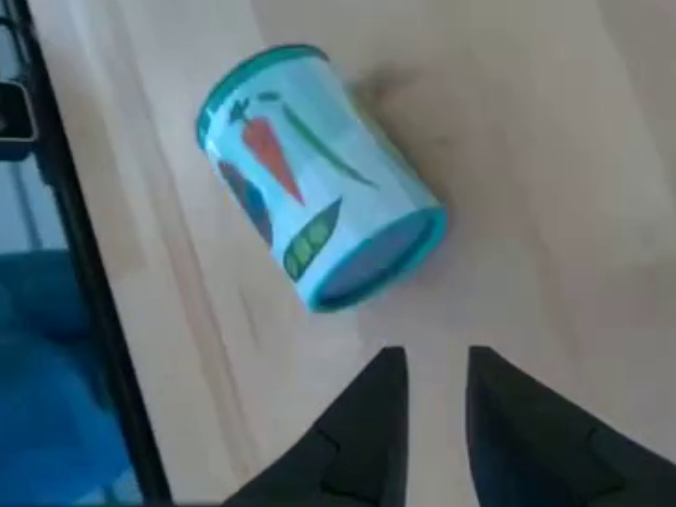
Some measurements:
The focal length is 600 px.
the can at pixel (339, 204) breadth	58 mm
the can at pixel (339, 204) overall length	98 mm
the can at pixel (339, 204) depth (from camera)	204 mm
